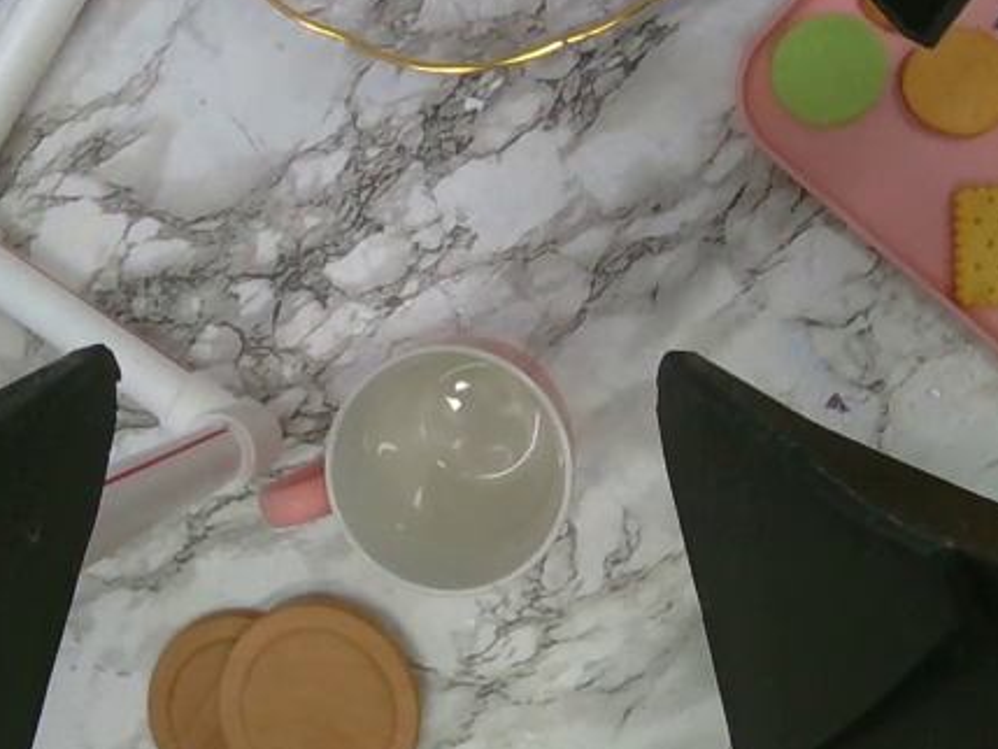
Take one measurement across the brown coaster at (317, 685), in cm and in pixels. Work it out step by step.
True span ≈ 8.7 cm
Opposite edges: (222, 700), (417, 700)
Span in pixels = 417 - 222 = 195 px
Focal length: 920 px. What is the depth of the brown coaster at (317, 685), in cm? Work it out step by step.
Depth = focal length * true span / span in pixels = 920 * 8.7 / 195 = 41.0 cm
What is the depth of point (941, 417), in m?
0.365
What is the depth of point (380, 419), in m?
0.338
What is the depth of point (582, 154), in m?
0.391
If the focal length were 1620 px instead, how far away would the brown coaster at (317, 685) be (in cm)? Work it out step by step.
Depth = focal length * true span / span in pixels = 1620 * 8.7 / 195 = 72.3 cm
